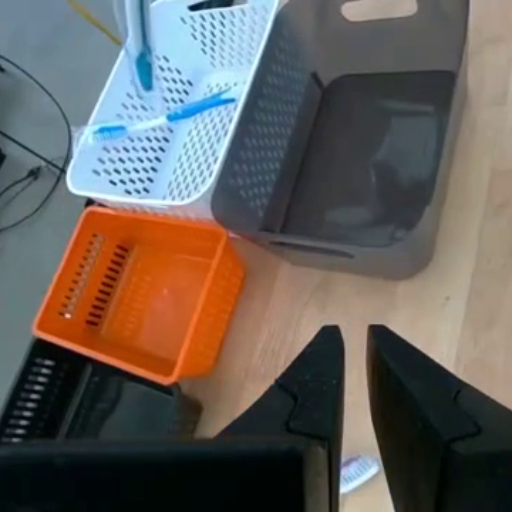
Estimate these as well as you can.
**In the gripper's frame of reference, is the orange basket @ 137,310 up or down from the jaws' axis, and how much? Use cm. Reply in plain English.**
For the arm to point straight at the orange basket @ 137,310, its up/down shift in the end effector's frame is 11.9 centimetres down.

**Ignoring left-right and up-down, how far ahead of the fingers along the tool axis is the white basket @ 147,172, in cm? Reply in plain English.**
Only counting the approach direction, the white basket @ 147,172 is forward of the fingertip plane by 33.0 centimetres.

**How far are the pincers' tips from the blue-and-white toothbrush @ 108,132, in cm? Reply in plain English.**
Measured at the fingertips, my distance to the blue-and-white toothbrush @ 108,132 is 34.9 centimetres.

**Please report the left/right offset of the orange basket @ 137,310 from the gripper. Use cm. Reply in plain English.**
Compared with the fingertips, the orange basket @ 137,310 sits off to the side by 15.6 centimetres left.

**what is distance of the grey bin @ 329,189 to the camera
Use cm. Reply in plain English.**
Measured from the camera, the grey bin is 36.5 centimetres away.

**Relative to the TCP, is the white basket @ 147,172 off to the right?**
no

